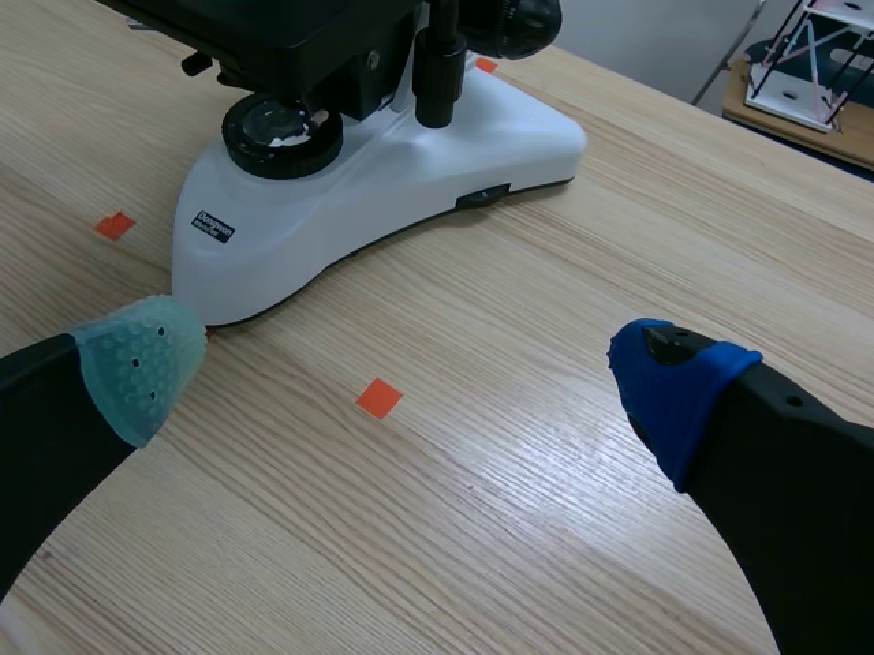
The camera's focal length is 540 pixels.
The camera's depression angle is 59°.
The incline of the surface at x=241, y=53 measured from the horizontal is 83°.
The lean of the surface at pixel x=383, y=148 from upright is 59°.
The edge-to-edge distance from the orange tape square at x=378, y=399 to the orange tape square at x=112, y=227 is 198mm.
